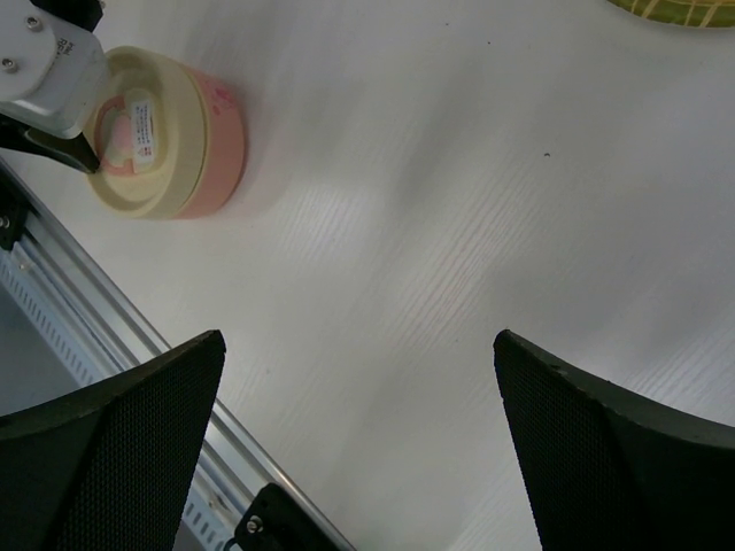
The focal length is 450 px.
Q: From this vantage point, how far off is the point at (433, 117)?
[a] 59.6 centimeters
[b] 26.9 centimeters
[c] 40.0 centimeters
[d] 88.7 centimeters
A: [b] 26.9 centimeters
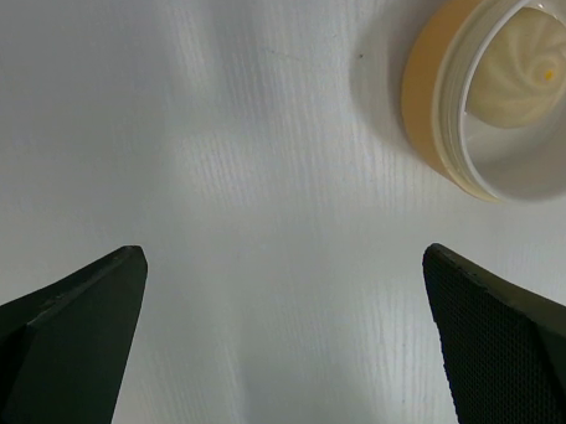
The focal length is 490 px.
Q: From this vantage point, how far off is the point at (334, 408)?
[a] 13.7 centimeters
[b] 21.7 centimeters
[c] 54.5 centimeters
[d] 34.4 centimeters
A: [d] 34.4 centimeters
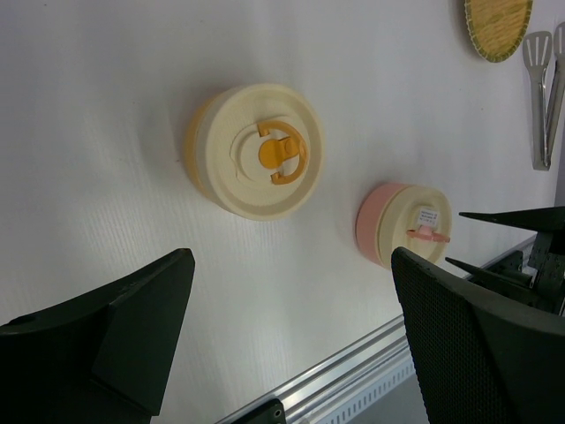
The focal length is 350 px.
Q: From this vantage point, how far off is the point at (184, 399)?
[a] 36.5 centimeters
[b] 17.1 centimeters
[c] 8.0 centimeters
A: [a] 36.5 centimeters
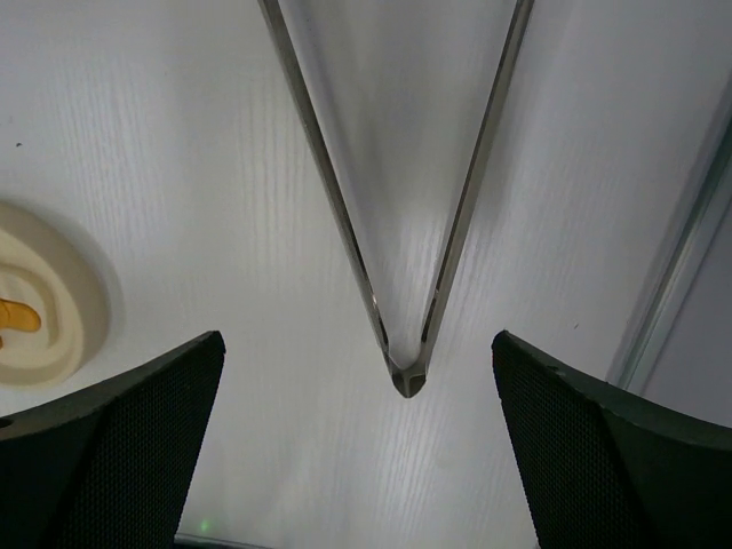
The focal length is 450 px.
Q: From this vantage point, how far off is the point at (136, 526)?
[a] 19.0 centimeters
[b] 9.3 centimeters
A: [b] 9.3 centimeters
